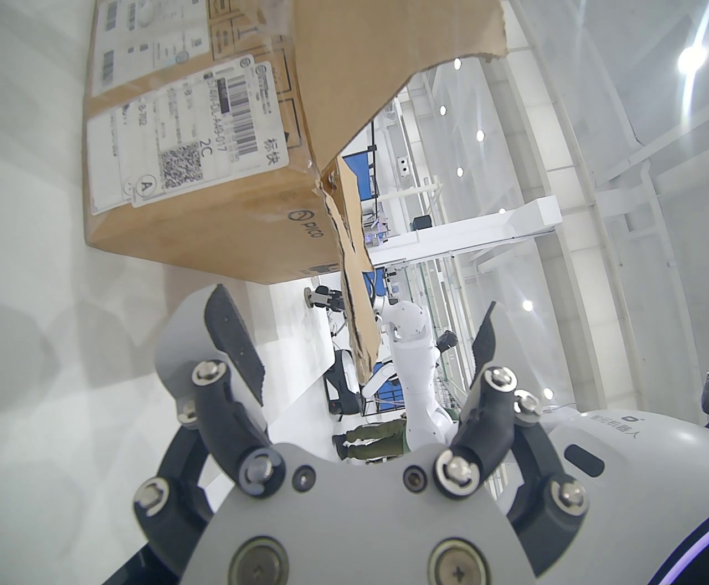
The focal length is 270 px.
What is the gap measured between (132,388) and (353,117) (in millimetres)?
227

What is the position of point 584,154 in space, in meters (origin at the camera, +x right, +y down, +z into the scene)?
(3.817, -2.369, 4.263)

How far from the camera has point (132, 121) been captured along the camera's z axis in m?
0.165

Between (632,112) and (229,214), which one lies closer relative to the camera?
(229,214)

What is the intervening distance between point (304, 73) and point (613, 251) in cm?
586.0

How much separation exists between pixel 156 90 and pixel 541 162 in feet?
19.048

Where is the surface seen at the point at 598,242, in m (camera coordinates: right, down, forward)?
(4.061, -0.857, 4.319)

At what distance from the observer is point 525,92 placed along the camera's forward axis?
4.454 m

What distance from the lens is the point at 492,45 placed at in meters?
0.092

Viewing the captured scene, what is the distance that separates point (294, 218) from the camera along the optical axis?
0.189 metres

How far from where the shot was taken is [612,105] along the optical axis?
3560 mm

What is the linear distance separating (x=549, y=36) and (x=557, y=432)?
6.627m

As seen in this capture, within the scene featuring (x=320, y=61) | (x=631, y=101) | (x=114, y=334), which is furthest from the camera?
(x=631, y=101)

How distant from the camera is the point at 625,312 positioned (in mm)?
4144

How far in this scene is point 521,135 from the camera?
4792mm

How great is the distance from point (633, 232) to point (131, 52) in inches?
229.40

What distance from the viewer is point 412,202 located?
21.194ft

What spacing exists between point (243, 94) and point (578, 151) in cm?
602.2

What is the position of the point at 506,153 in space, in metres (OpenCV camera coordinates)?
(2.842, -2.725, 5.042)

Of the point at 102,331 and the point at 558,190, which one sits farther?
the point at 558,190

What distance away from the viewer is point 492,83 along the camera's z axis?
16.217 feet

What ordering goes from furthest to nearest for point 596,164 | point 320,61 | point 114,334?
point 596,164 > point 114,334 > point 320,61

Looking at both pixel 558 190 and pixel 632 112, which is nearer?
pixel 632 112
